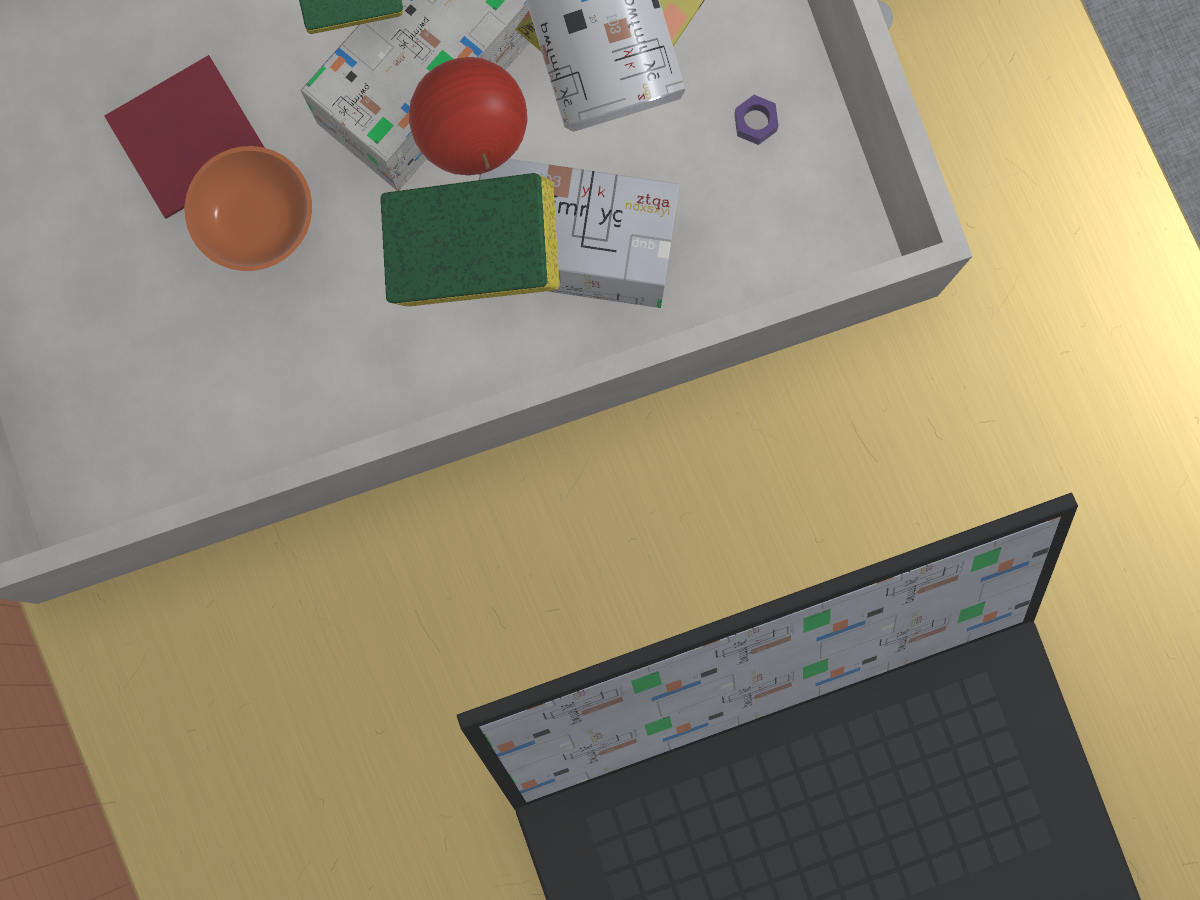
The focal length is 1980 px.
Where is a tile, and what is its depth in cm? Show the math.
Location: (180, 130)
Opposite edges: (135, 167), (238, 105)
Span in the image = sqrt((238 - 135)**2 + (167 - 105)**2) = 120 px
Real span ~ 7.6 cm
Depth = focal length * real span / span in the image = 1980 * 7.6 / 120 = 125.4 cm
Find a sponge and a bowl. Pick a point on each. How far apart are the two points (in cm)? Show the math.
Sponge: at (470, 240), depth ~ 116.1 cm
Bowl: at (248, 208), depth ~ 126.3 cm
Offset across the image ~ 15.1 cm
Depth offset = 126.3 - 116.1 = 10.2 cm
Total distance = sqrt(offset across the image**2 + depth offset**2) = sqrt(15.1**2 + 10.2**2) = 18.2 cm
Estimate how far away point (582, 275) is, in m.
1.194
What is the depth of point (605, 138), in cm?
127.3
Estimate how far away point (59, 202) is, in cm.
126.8
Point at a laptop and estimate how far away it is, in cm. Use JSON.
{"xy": [824, 745], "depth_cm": 121.8}
